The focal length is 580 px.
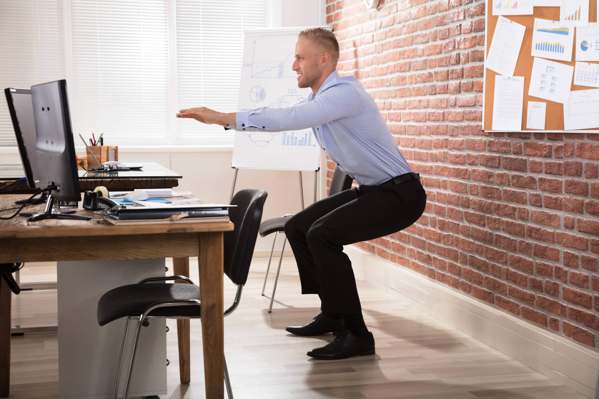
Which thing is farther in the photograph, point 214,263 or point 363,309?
point 363,309

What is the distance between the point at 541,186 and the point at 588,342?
640mm

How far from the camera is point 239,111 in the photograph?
2.40 meters

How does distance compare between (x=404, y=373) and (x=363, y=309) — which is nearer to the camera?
(x=404, y=373)

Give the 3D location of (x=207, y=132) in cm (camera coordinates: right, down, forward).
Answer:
(-79, -58, 499)

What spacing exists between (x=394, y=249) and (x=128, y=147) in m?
2.34

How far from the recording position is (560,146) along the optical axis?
7.52ft

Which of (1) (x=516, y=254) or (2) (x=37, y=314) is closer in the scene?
(1) (x=516, y=254)

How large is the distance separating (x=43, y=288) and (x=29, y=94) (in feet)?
4.46

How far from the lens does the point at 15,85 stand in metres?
4.54

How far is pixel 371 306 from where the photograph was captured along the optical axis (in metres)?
3.44

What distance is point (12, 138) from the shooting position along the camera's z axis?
15.1ft

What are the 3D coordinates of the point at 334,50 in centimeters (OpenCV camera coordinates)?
(17, -73, 283)

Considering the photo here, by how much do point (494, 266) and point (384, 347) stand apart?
65cm

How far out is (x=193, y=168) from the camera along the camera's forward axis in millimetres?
4820

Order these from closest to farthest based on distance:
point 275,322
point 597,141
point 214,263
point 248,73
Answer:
point 214,263
point 597,141
point 275,322
point 248,73

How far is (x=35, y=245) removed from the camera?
4.99 ft

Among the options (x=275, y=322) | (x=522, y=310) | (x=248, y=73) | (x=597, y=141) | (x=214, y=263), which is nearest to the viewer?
(x=214, y=263)

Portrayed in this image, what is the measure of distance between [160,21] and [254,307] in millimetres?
2689

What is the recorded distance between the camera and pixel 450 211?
10.1ft

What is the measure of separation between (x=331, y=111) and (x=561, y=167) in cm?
98

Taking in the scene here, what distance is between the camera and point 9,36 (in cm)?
450

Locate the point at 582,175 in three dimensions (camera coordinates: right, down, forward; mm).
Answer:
(1072, -90, 2191)
